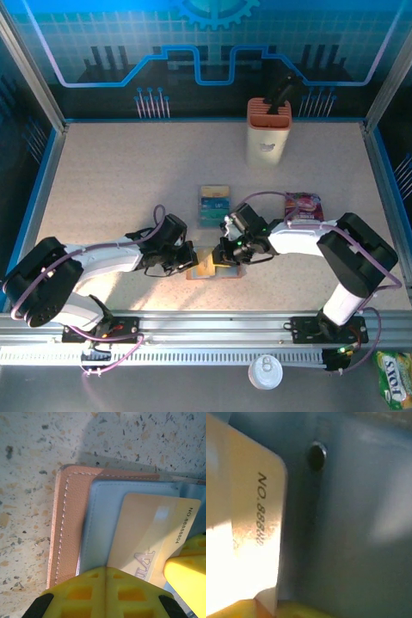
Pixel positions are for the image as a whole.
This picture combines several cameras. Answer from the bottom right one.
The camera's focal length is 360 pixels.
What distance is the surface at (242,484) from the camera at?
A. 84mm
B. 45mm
A
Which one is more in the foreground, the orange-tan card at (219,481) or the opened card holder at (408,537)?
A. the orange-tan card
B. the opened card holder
B
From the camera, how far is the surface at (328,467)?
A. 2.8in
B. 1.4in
A
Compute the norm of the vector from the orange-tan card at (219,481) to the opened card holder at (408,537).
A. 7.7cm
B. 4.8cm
B
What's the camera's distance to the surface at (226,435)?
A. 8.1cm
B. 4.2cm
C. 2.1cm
A
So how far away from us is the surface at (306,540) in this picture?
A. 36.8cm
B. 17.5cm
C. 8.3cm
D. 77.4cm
C
